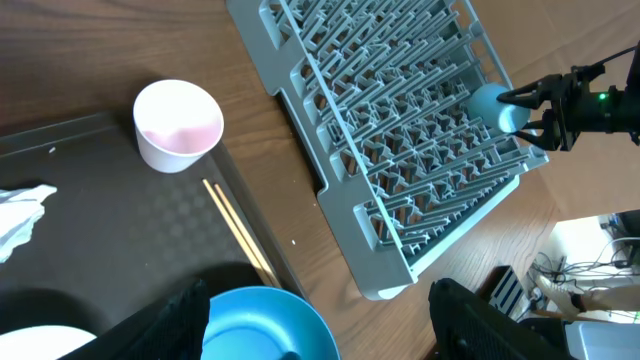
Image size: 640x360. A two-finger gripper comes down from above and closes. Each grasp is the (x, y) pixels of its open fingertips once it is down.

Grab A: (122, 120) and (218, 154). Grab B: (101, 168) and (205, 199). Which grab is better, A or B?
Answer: A

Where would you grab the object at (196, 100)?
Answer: [[124, 125], [212, 158]]

